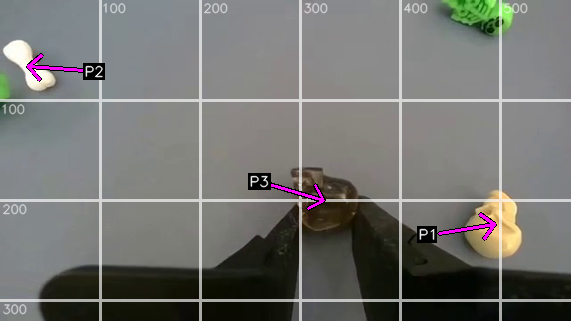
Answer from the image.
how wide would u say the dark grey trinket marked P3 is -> about 0.021 metres
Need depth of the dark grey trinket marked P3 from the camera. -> about 0.097 metres
